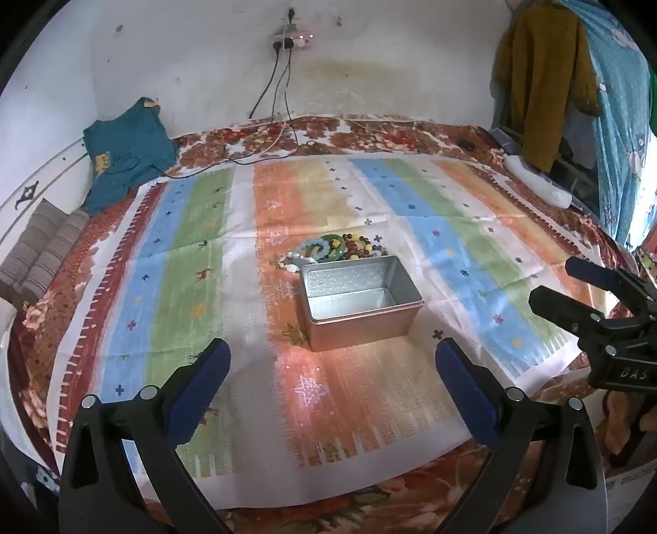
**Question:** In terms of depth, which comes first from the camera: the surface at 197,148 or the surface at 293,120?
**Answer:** the surface at 197,148

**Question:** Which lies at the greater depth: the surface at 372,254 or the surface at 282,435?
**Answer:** the surface at 372,254

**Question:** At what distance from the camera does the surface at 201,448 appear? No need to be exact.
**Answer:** roughly 20 cm

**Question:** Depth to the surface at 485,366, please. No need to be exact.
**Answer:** roughly 28 cm

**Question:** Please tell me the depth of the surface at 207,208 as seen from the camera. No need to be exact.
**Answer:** roughly 55 cm

